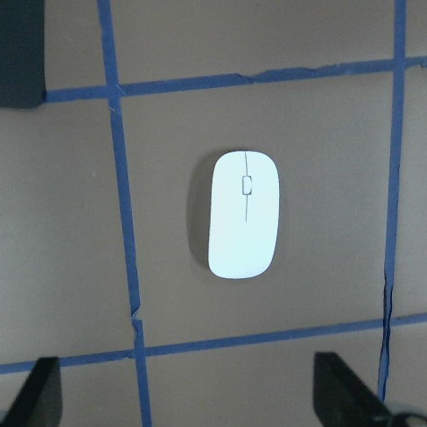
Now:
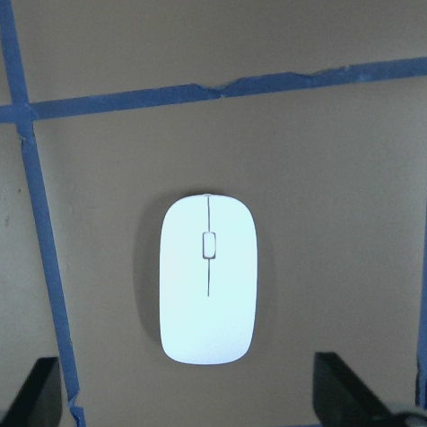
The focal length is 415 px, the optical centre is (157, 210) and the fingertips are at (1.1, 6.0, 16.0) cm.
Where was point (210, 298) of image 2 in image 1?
[246, 224]
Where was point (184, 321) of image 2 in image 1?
[226, 242]
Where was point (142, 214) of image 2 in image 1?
[195, 166]
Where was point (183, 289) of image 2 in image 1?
[228, 217]
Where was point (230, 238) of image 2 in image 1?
[261, 180]
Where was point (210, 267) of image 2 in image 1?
[247, 201]
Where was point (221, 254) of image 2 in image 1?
[254, 191]
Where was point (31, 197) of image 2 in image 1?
[115, 154]
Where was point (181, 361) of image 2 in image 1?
[221, 274]
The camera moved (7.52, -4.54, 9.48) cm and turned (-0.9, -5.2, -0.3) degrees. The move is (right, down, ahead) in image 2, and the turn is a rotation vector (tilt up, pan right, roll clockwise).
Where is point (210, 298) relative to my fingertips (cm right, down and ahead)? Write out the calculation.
Match in image 1: (246, 224)
Lens distortion: small
With the camera's turn undone = (246, 224) rotated by (0.9, 5.2, 0.3) degrees = (286, 218)
Shift in y = 218 − 298 = -80 px
Pixels from centre = 218 − 210 = 8 px
Depth = (focal length × move down − pixels from centre × move ahead) / shift = (415 × (-4.54) − 8 × 9.48) / (-80) = (-1884.1 − 75.84) / (-80) = -1959.94 / (-80) = 24.5 cm
Right of the camera = (x − centre x) × depth / focal length = (210 − 157) × 24.5 / 415 = 3.1 cm
Down from the camera = (y − centre y) × depth / focal length = (298 − 210) × 24.5 / 415 = 5.2 cm
Offset = (right, down, depth) − fingertips = (3.1, 5.2, 24.5) − (1.1, 6.0, 16.0) = (2.0, -0.8, 8.5) cm
Between the fingers? no
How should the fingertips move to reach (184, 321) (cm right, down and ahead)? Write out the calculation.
Match in image 1: (226, 242)
Lens distortion: small
With the camera's turn undone = (226, 242) rotated by (0.9, 5.2, 0.3) degrees = (265, 236)
Shift in y = 236 − 321 = -85 px
Pixels from centre = 236 − 210 = 26 px
Depth = (focal length × move down − pixels from centre × move ahead) / shift = (415 × (-4.54) − 26 × 9.48) / (-85) = (-1884.1 − 246.48) / (-85) = -2130.58 / (-85) = 25.1 cm
Right of the camera = (x − centre x) × depth / focal length = (184 − 157) × 25.1 / 415 = 1.6 cm
Down from the camera = (y − centre y) × depth / focal length = (321 − 210) × 25.1 / 415 = 6.7 cm
Offset = (right, down, depth) − fingertips = (1.6, 6.7, 25.1) − (1.1, 6.0, 16.0) = (0.5, 0.7, 9.1) cm
Between the fingers? no
